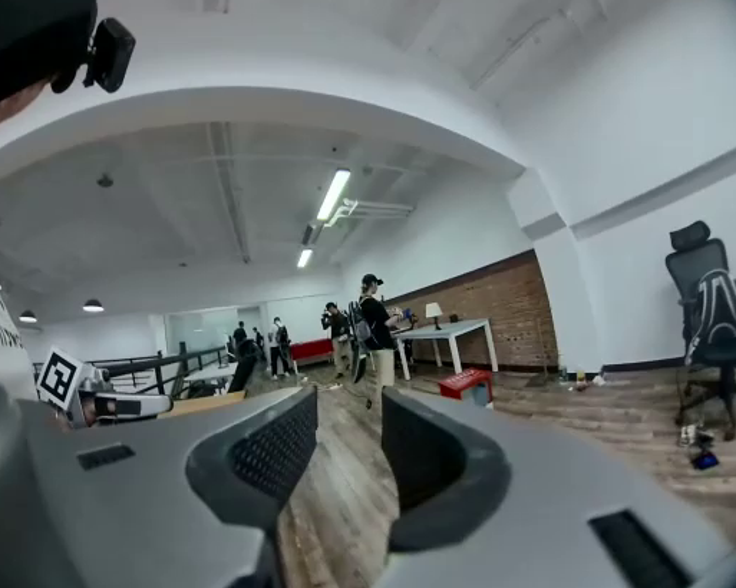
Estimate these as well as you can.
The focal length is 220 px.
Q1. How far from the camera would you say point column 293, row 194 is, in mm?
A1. Somewhere near 3367 mm.

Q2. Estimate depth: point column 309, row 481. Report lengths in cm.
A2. Somewhere near 124.5 cm.

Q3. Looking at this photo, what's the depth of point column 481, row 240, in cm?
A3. Roughly 261.4 cm.

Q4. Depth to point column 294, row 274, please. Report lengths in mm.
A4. I'd say 6129 mm.

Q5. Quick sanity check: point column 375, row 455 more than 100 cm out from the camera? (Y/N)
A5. Y.

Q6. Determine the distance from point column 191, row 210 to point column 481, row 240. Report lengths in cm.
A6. Around 471.6 cm.

